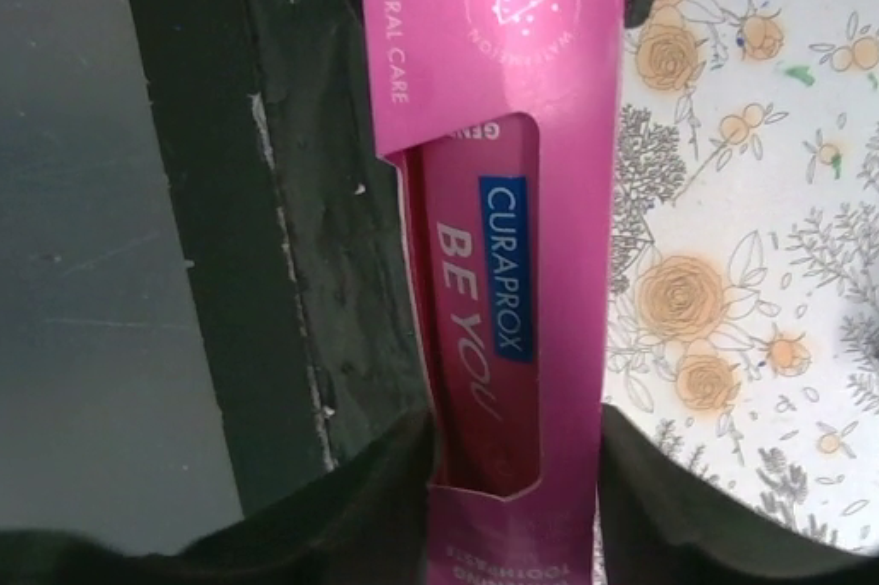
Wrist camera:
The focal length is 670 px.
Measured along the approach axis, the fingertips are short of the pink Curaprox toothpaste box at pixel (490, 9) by 1.0 cm.
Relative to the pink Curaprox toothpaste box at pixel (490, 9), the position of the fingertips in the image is lower.
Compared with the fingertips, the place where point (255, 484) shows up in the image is lower.
